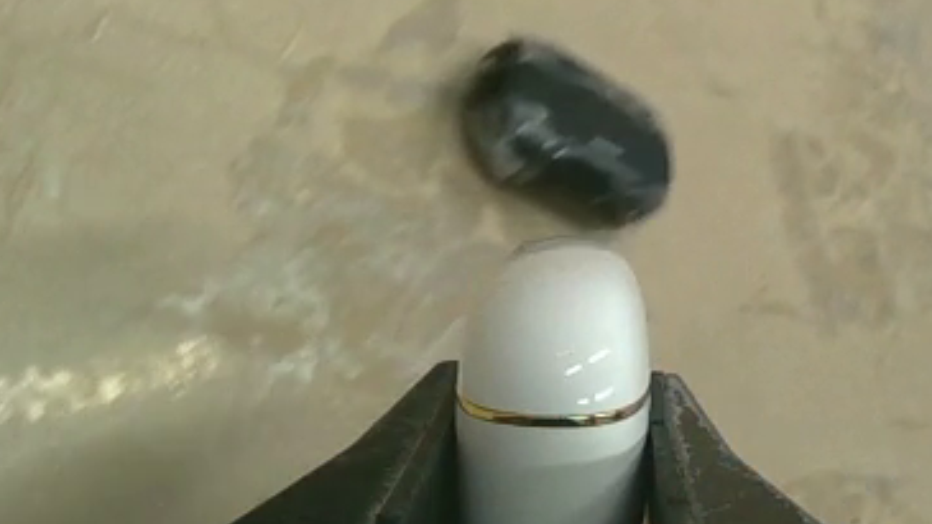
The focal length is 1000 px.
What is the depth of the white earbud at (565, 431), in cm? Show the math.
True span ≈ 2.1 cm
Edges: (457, 427), (643, 435)
Span in the image = √((643 − 457)² + (435 − 427)²) = 186 px
Distance from the camera = focal length × true span ÷ span in the image = 1000 × 2.1 ÷ 186 = 11.3 cm
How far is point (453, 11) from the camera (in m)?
0.260
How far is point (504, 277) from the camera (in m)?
0.117
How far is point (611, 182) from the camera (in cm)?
25.4
